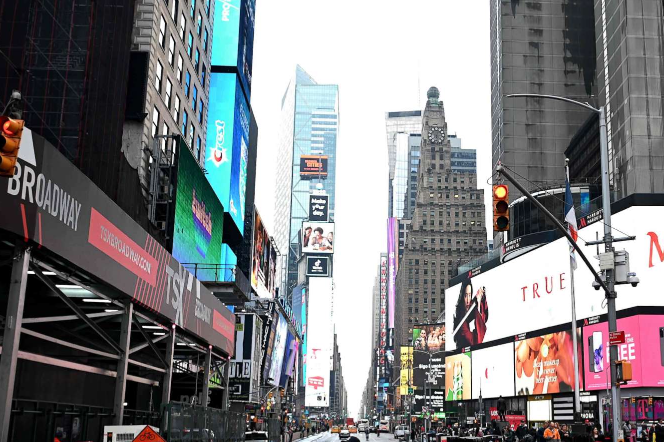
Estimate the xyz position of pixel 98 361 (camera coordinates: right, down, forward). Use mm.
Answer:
(-9347, 5697, 29549)

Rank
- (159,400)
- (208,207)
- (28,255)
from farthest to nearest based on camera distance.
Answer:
(208,207) → (159,400) → (28,255)

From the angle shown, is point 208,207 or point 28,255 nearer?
point 28,255

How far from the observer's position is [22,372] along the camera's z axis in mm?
20885

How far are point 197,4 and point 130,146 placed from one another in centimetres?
2212

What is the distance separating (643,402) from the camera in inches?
2434

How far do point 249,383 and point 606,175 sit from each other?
179 feet

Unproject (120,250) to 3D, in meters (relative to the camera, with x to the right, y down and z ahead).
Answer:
(-5.91, 0.89, 20.88)

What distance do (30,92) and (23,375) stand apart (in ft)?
66.4

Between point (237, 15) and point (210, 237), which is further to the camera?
point (237, 15)

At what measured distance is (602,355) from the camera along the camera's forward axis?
54.9 metres

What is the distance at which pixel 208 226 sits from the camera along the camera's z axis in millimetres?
59694

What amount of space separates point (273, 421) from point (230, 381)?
17.8 metres

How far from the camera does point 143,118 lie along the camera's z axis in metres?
48.6

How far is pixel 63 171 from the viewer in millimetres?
17678

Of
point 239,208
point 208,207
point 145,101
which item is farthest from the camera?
point 239,208

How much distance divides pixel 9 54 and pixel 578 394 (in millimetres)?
31042

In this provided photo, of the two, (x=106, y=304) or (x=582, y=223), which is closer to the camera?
(x=106, y=304)

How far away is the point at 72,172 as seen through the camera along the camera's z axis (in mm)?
18052

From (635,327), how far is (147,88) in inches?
1785

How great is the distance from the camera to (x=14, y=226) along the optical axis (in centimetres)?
1531

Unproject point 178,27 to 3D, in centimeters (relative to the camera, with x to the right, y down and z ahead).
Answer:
(-1160, -1466, 5825)

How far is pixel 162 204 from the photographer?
162 feet
